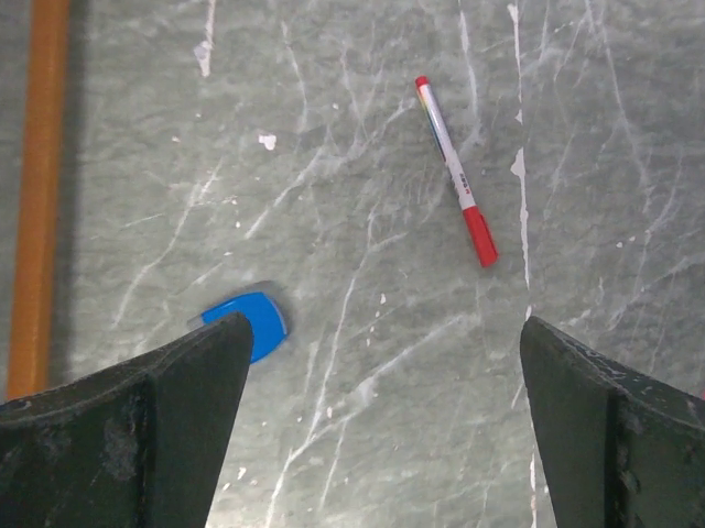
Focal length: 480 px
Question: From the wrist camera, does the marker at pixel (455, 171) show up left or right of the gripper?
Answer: right

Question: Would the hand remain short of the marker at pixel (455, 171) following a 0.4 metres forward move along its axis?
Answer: No

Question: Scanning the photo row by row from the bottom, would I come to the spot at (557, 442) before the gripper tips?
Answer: Yes

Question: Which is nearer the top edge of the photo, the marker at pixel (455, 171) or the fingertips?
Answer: The marker at pixel (455, 171)

